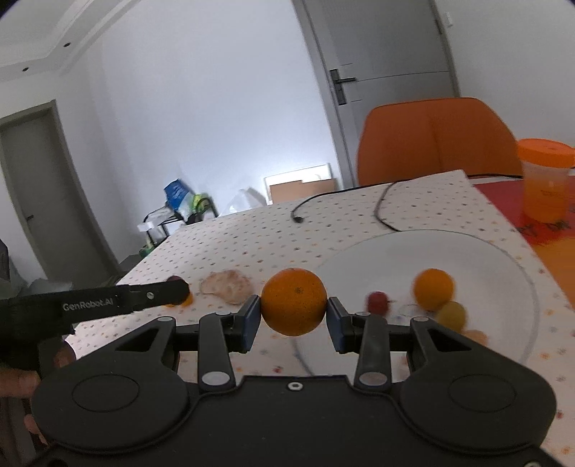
(1) need distance the small red fruit at pixel 377,302 to the large orange at pixel 294,301
[1] 6.8 centimeters [2] 13.1 centimeters
Solution: 2
(2) I'm about to grab the large orange. How wide is it?
[1] 1.7 centimeters [2] 3.2 centimeters
Solution: 2
(3) How far do you reckon the white plate at pixel 485,259 is from the yellowish fruit at pixel 451,315?
[1] 34.3 centimeters [2] 16.6 centimeters [3] 70.9 centimeters [4] 8.1 centimeters
Solution: 4
